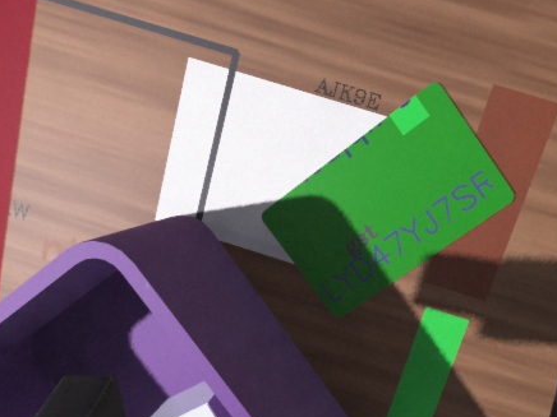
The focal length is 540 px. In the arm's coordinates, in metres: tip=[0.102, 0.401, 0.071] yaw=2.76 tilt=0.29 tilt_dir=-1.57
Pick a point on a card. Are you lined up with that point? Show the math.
Card: pixel (389, 202)
Where the gripper would land: (362, 303)
Gap right in the picture: about 0.010 m
Gap up in the picture: about 0.043 m
Picture right, in the arm's axes = (cos(yaw), sin(yaw)) = (cos(2.76), sin(2.76)) = (-0.928, 0.372)
Picture up, in the arm's axes = (-sin(yaw), cos(yaw)) = (-0.372, -0.928)
Move = gap right * picture right + gap up * picture up = 0.010 * (-0.928, 0.372) + 0.043 * (-0.372, -0.928) = (-0.025, -0.036) m
Goal = tip + move = (0.102, 0.401) + (-0.025, -0.036) = (0.077, 0.365) m
Distance to move = sqrt((-0.025)^2 + (-0.036)^2) = 0.044 m
Lined up (within 0.02 m)? 0.044 >= 0.02, so no
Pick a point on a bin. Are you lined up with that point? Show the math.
Bin: pixel (123, 337)
Where the gripper would land: (362, 303)
Gap right in the picture: about -0.104 m
Gap up in the picture: about -0.019 m
Picture right, in the arm's axes = (cos(yaw), sin(yaw)) = (cos(2.76), sin(2.76)) = (-0.928, 0.372)
Picture up, in the arm's axes = (-sin(yaw), cos(yaw)) = (-0.372, -0.928)
Move = gap right * picture right + gap up * picture up = -0.104 * (-0.928, 0.372) + (-0.019) * (-0.372, -0.928) = (0.104, -0.021) m
Goal = tip + move = (0.102, 0.401) + (0.104, -0.021) = (0.206, 0.380) m
Distance to move = sqrt(0.104^2 + (-0.021)^2) = 0.106 m
Lined up (within 0.02 m)? 0.106 >= 0.02, so no
